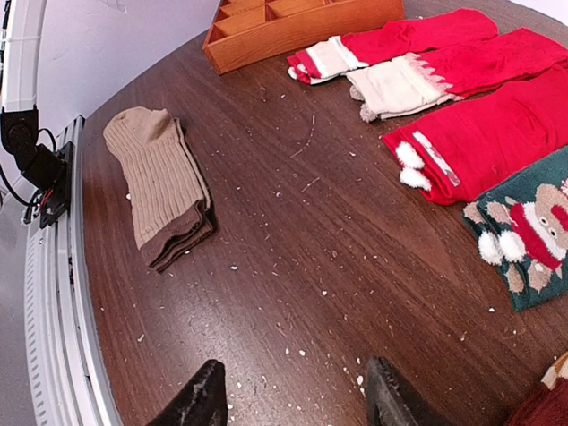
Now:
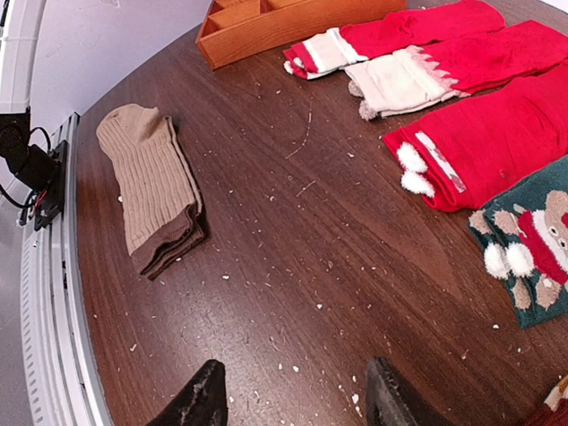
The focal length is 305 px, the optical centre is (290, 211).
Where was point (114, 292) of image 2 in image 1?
[122, 285]
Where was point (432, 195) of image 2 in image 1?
[428, 189]
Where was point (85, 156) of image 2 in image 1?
[91, 156]
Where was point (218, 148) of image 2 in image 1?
[225, 148]
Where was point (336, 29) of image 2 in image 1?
[338, 38]
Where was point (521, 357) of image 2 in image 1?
[517, 338]
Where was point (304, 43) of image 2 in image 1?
[307, 50]
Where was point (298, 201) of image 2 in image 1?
[303, 196]
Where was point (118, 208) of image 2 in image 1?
[126, 205]
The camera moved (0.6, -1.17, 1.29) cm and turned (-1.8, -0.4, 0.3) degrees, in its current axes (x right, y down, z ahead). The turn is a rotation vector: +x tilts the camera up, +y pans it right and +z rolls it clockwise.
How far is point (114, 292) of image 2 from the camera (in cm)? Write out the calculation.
In image 1: (122, 285)
Lens distortion: too large to triangulate
Estimated depth ≈ 24.2 cm
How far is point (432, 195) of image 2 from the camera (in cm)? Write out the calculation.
In image 1: (428, 189)
Lens distortion: too large to triangulate
Estimated depth ≈ 17.6 cm
